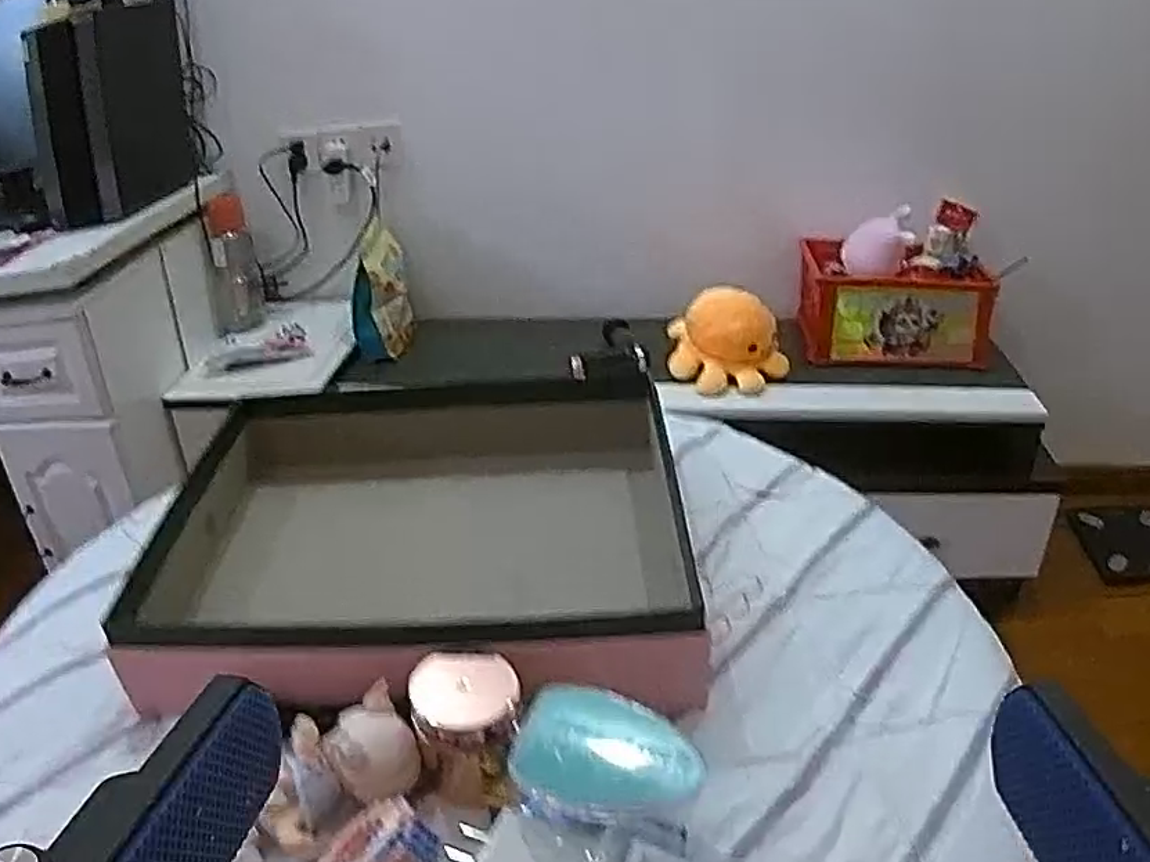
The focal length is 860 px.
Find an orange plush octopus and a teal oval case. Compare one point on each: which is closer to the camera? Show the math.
Orange plush octopus: pixel (728, 334), depth ≈ 131.0 cm
Teal oval case: pixel (605, 760), depth ≈ 28.7 cm
Compare the depths: 28.7 < 131.0
Closer: teal oval case
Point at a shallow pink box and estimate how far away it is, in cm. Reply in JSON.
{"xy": [425, 529], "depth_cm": 49.2}
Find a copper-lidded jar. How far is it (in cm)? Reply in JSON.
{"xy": [465, 702], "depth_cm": 31.9}
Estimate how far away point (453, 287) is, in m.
1.595
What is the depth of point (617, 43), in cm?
137.1
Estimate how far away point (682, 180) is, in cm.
148.9
